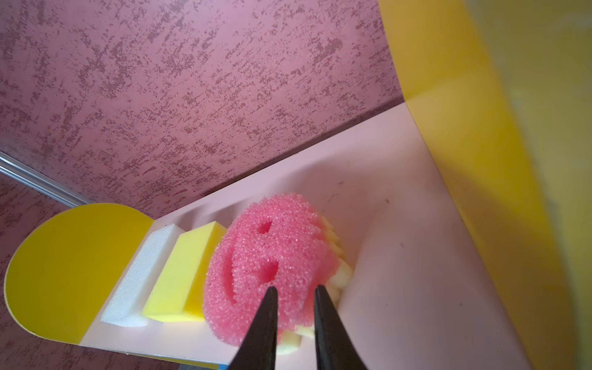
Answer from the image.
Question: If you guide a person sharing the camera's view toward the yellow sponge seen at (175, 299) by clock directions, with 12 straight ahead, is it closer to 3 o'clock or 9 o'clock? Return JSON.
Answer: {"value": "9 o'clock"}

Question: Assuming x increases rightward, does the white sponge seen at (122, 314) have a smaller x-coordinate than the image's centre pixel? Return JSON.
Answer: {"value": "yes"}

